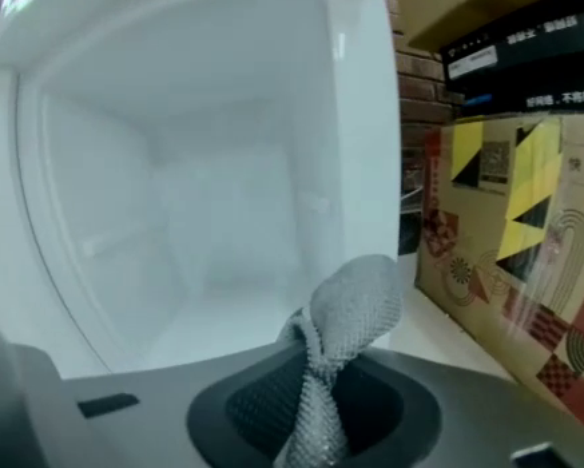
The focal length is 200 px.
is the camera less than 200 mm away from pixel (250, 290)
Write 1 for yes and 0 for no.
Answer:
0
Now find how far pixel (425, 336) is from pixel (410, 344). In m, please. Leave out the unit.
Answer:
0.025
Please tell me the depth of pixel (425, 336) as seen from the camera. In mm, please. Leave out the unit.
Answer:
218
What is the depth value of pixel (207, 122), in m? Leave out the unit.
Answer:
0.242
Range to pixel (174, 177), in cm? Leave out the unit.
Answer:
25.9
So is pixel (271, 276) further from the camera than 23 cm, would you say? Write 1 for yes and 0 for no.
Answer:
1
